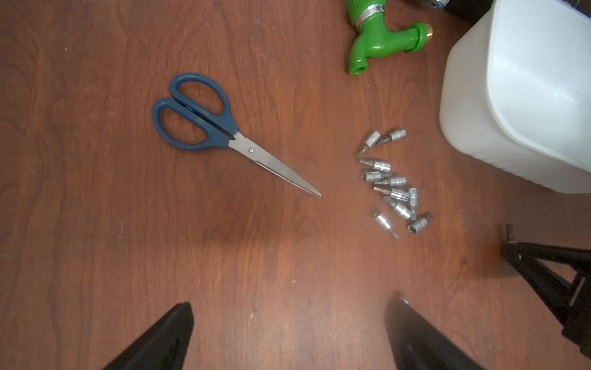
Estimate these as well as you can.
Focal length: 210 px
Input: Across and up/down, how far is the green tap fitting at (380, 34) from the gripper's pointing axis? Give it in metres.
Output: The sideways and vertical offset from the gripper's axis to the green tap fitting at (380, 34) is 0.094m right and 0.126m up.
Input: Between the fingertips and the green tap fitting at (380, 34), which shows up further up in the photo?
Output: The green tap fitting at (380, 34) is further up in the photo.
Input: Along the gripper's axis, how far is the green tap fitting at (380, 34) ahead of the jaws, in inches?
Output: In the gripper's forward direction, the gap from the tips to the green tap fitting at (380, 34) measures 7.9in.
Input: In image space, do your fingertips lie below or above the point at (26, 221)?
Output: In the picture, the fingertips are below the point at (26, 221).
